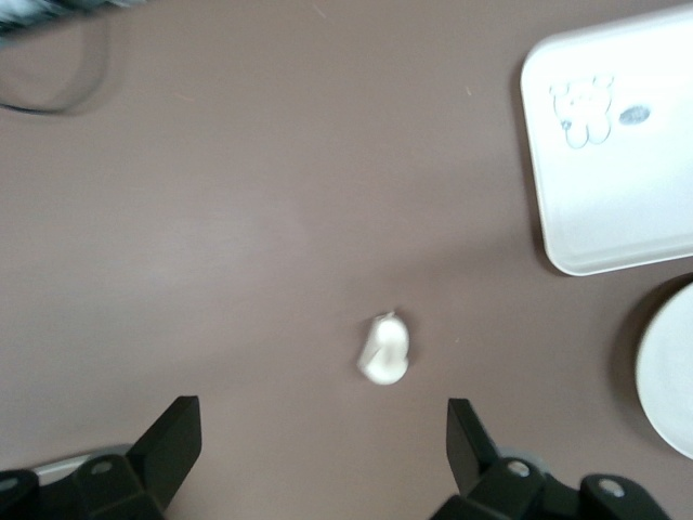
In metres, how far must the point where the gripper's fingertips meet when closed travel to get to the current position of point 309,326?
0.28

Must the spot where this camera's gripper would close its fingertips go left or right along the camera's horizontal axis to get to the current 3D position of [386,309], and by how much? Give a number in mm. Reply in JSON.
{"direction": "right", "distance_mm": 48}

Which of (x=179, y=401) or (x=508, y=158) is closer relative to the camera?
(x=179, y=401)

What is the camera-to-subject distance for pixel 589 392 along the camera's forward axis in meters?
0.43

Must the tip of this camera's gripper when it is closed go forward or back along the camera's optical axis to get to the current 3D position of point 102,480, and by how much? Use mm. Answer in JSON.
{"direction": "back", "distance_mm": 66}

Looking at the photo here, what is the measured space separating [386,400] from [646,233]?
0.31m

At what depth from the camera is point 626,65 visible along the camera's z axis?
392 mm

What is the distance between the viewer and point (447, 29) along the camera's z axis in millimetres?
398

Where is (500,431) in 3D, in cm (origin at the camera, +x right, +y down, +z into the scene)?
(16.1, 17.8, 44.4)

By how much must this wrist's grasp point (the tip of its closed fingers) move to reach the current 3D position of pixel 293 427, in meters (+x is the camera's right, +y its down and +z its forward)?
(-0.050, 0.114, 0.290)

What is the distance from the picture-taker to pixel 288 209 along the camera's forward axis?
42.6 cm

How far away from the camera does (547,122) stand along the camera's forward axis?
401 millimetres

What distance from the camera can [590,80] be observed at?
15.54 inches

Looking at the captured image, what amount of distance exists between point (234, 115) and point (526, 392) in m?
0.41

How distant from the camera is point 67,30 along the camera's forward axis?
1.359ft

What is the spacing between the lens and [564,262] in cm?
41.4

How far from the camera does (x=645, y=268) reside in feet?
1.37

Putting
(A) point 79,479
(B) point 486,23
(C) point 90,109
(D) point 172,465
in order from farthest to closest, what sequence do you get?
(C) point 90,109
(B) point 486,23
(D) point 172,465
(A) point 79,479

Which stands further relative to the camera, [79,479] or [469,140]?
[469,140]

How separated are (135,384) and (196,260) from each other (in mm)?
155

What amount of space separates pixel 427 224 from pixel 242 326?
219mm

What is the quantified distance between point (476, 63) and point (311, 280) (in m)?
0.27

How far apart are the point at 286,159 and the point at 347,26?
5.51 inches

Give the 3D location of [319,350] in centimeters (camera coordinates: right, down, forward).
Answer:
(-3.2, 9.0, 44.3)

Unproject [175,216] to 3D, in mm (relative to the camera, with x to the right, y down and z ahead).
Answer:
(-179, -50, 432)

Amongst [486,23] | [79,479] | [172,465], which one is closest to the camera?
[79,479]

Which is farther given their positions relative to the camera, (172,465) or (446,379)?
(446,379)
